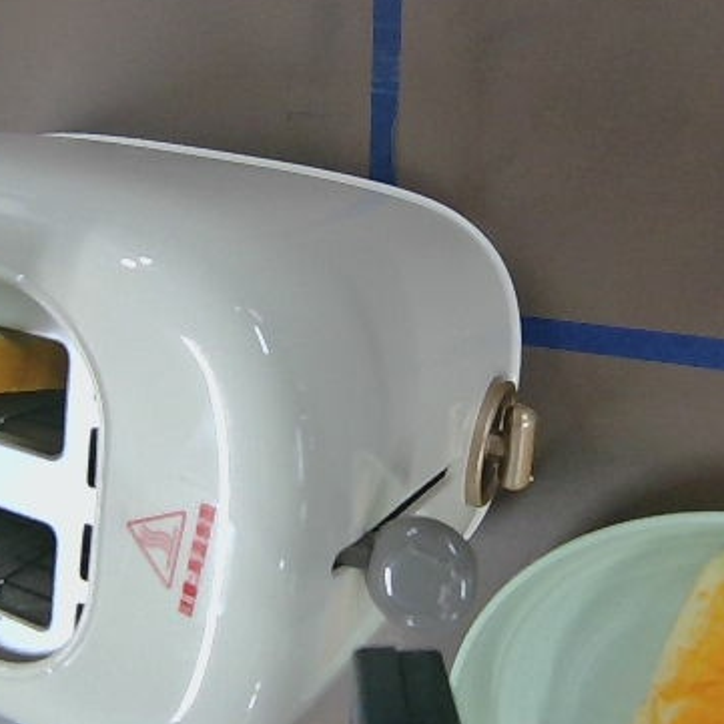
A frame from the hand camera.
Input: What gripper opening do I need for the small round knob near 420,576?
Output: 0.022 meters
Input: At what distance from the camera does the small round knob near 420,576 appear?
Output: 0.188 meters
